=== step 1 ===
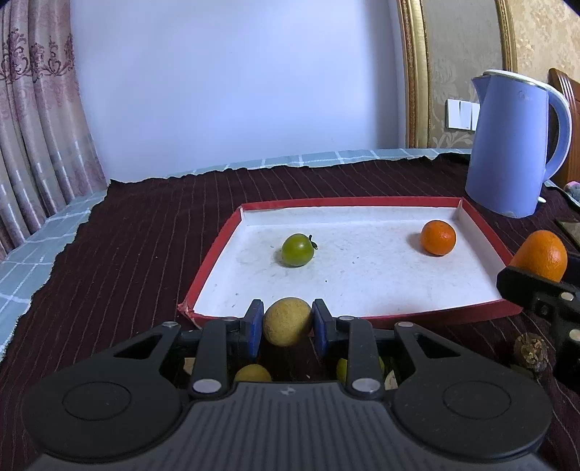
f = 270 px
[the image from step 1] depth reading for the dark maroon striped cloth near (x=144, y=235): 39 cm
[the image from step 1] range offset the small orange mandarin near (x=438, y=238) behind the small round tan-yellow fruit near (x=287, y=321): 13 cm
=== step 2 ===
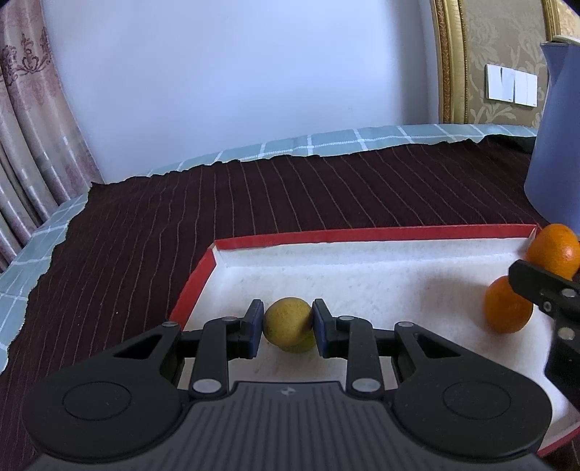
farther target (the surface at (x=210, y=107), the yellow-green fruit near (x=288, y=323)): the surface at (x=210, y=107)
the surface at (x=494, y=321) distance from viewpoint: 14 cm
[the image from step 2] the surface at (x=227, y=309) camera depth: 22 cm
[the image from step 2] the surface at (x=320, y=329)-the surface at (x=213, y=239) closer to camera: the surface at (x=320, y=329)
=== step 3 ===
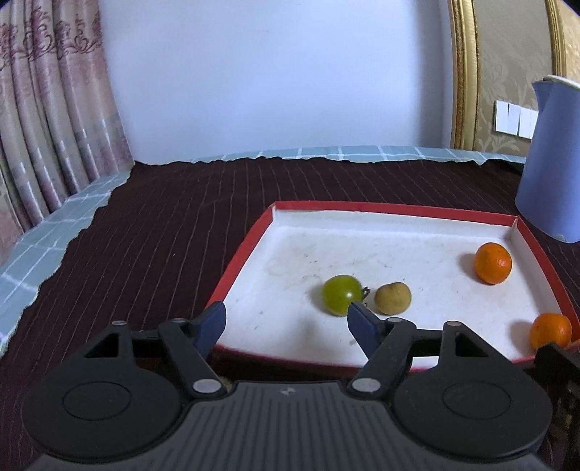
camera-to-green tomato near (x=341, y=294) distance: 20 cm
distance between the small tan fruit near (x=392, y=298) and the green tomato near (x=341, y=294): 4 cm
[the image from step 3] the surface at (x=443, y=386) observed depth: 5 cm
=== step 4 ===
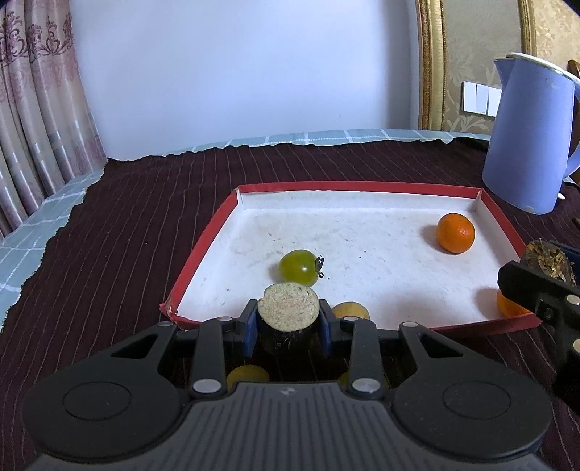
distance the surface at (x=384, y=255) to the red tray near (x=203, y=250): 17 cm
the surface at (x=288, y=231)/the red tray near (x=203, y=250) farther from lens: the surface at (x=288, y=231)
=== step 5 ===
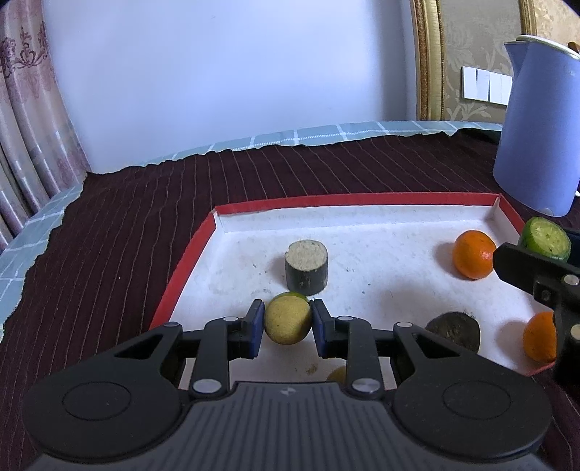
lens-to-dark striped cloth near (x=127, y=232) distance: 33 cm
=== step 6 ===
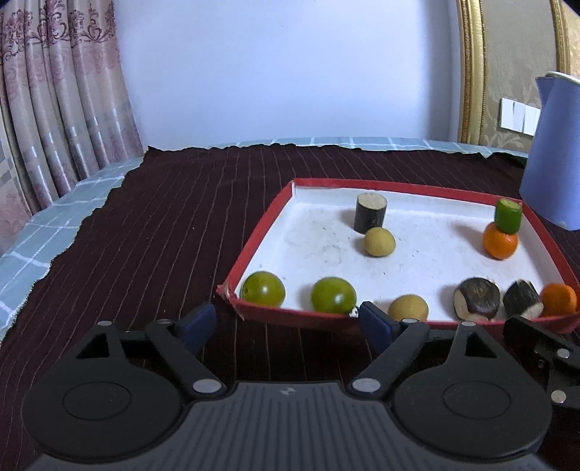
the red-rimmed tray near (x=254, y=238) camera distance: 24 cm
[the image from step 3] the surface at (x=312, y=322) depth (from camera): 21 cm
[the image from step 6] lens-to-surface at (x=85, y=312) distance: 22 cm
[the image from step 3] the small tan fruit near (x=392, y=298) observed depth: 20 cm
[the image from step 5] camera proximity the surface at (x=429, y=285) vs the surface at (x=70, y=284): the surface at (x=429, y=285)
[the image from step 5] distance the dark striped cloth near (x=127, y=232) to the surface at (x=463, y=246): 39 cm
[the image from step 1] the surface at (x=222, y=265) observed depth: 29 cm
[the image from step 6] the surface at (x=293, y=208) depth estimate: 32 cm
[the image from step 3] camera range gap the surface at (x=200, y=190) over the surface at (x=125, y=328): 37 cm
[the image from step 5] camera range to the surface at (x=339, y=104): 70 cm
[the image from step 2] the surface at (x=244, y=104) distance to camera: 69 cm
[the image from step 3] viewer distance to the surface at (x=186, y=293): 26 cm
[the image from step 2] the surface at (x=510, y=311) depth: 13 cm
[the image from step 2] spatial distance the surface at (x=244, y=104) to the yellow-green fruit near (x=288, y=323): 71 cm
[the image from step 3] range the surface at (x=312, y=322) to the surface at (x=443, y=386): 17 cm
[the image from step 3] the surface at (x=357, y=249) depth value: 28 cm
